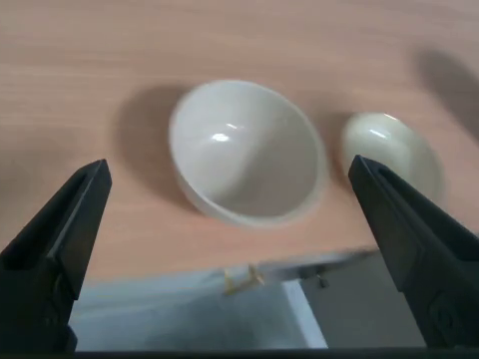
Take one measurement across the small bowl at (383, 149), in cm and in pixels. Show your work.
Real span ≈ 12.5 cm
Edge pixels: (342, 137), (441, 167)
Span in pixels = √((441 − 342)² + (167 − 137)²) = 103 px
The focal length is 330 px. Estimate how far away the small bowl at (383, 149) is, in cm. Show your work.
Distance from the camera = focal length × real span ÷ span in pixels = 330 × 12.5 ÷ 103 = 40.0 cm
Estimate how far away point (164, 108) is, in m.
0.343
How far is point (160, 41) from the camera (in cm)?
39.5
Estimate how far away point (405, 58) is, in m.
0.545
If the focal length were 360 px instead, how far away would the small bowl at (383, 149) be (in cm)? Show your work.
Distance from the camera = focal length × real span ÷ span in pixels = 360 × 12.5 ÷ 103 = 43.7 cm
